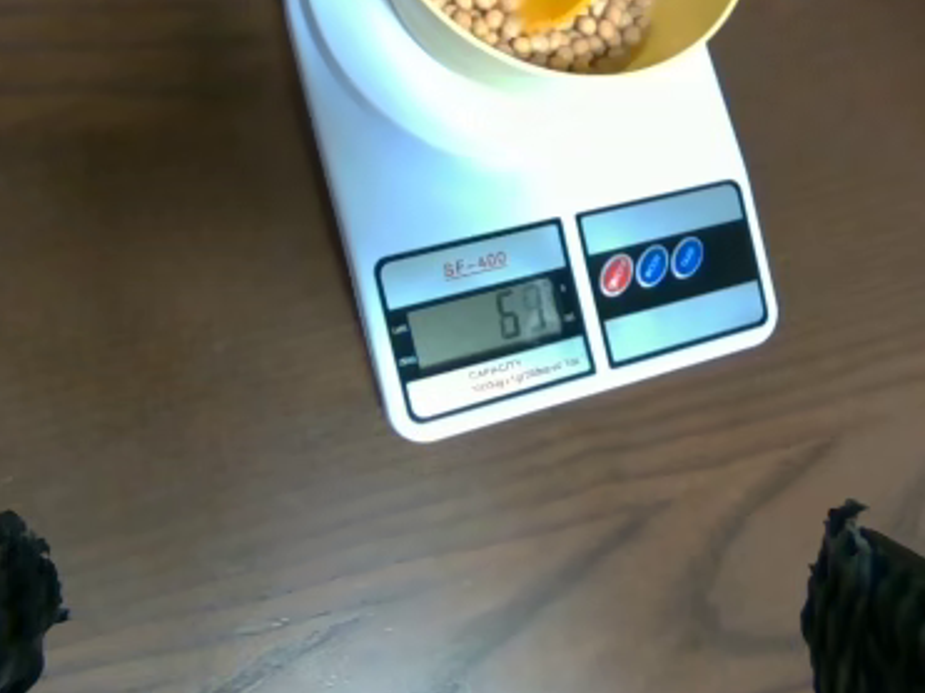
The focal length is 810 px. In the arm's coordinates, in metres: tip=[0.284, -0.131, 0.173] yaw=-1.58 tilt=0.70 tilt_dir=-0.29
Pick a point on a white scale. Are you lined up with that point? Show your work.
White scale: pixel (482, 190)
Spot straight below the gripper: (307, 503)
Offset right in the image ≈ 0.051 m
Offset up in the image ≈ 0.102 m
Image right, in the arm's axes = (cos(yaw), sin(yaw)) = (cos(-1.58), sin(-1.58)) = (-0.009, -1.000)
Image up, in the arm's axes = (-sin(yaw), cos(yaw)) = (1.000, -0.009)
Move = offset right * image right + offset up * image up = 0.051 * (-0.009, -1.000) + 0.102 * (1.000, -0.009) = (0.102, -0.052) m
Target = tip + move = (0.284, -0.131) + (0.102, -0.052) = (0.386, -0.183) m
Length of the move = sqrt(0.102^2 + (-0.052)^2) = 0.114 m
Lined up (within 0.02 m)? 0.114 >= 0.02, so no
